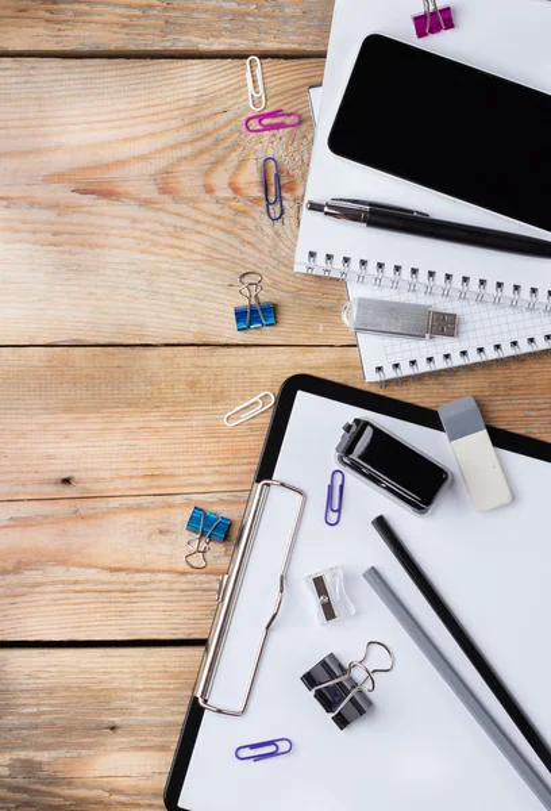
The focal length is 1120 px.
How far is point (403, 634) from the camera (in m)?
0.556
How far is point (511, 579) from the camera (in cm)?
55.6
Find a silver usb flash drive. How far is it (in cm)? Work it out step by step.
Position in the image: (399, 319)
Edge pixels: (343, 312), (457, 326)
Size in the image = sqrt((457 - 343)**2 + (326 - 312)**2) = 115 px
Physical size ~ 5.7 cm
Distance = focal length * physical size / size in the image = 1120 * 5.7 / 115 = 55.5 cm
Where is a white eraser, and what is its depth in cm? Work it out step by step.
Position in the image: (474, 454)
Edge pixels: (454, 400), (494, 508)
Size in the image = sqrt((494 - 454)**2 + (508 - 400)**2) = 115 px
Physical size ~ 5.7 cm
Distance = focal length * physical size / size in the image = 1120 * 5.7 / 115 = 55.5 cm
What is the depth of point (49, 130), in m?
0.568
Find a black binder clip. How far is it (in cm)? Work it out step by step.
Position in the image: (345, 685)
Edge pixels: (319, 702), (392, 654)
Size in the image = sqrt((392 - 319)**2 + (702 - 654)**2) = 87 px
Physical size ~ 4.3 cm
Distance = focal length * physical size / size in the image = 1120 * 4.3 / 87 = 55.4 cm
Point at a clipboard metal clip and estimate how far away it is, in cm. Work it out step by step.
Position in the image: (234, 595)
Edge pixels: (212, 711), (280, 481)
Size in the image = sqrt((280 - 212)**2 + (711 - 481)**2) = 240 px
Physical size ~ 11.9 cm
Distance = focal length * physical size / size in the image = 1120 * 11.9 / 240 = 55.5 cm
